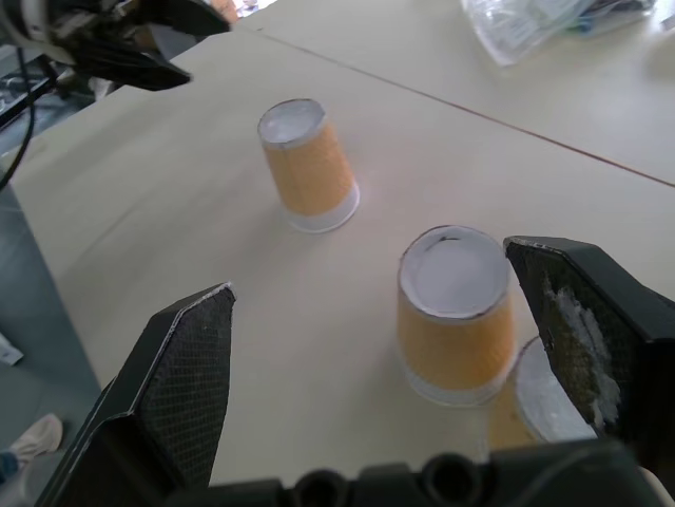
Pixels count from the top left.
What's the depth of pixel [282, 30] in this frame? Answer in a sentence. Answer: I'd say 603 millimetres.
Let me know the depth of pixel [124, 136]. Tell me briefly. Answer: Estimated at 494 millimetres.
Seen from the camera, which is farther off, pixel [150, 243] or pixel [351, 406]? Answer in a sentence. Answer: Pixel [150, 243] lies farther out.
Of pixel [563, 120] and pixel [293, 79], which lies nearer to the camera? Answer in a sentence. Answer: That would be pixel [563, 120].
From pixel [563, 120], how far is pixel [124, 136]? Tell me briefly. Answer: Around 473 millimetres.
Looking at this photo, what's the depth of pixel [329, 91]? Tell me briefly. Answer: Somewhere near 477 millimetres.
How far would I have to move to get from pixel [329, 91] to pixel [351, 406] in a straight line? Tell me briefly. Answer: Approximately 359 millimetres.
